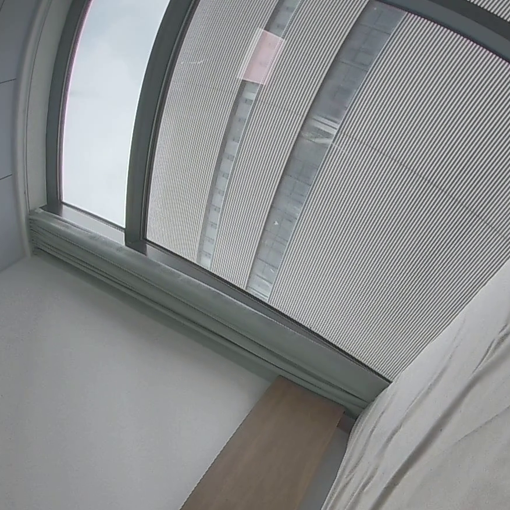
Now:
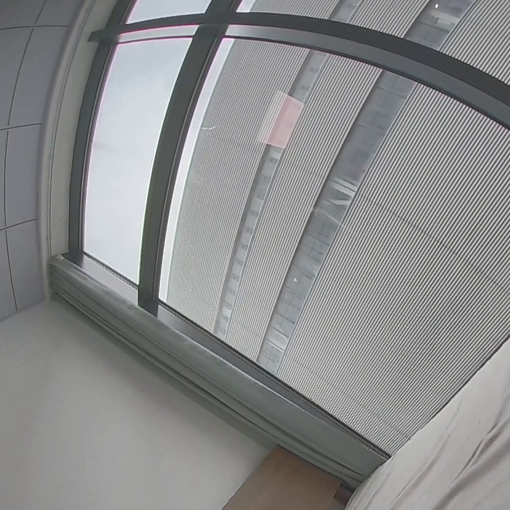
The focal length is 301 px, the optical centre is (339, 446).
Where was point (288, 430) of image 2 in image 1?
[290, 359]
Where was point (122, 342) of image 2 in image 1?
[112, 287]
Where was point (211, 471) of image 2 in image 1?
[215, 405]
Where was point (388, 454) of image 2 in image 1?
[389, 379]
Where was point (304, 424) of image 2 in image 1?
[306, 351]
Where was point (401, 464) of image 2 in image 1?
[407, 382]
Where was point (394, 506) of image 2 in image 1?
[406, 416]
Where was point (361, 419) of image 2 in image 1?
[362, 345]
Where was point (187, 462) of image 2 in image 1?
[190, 398]
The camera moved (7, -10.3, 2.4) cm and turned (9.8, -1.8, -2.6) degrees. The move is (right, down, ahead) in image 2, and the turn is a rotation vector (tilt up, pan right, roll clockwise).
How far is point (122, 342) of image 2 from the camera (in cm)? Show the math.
In image 1: (112, 287)
Lens distortion: too large to triangulate
Depth by eye ≈ 151.2 cm
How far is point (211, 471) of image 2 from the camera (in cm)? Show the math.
In image 1: (215, 405)
Lens distortion: too large to triangulate
Depth by eye ≈ 137.8 cm
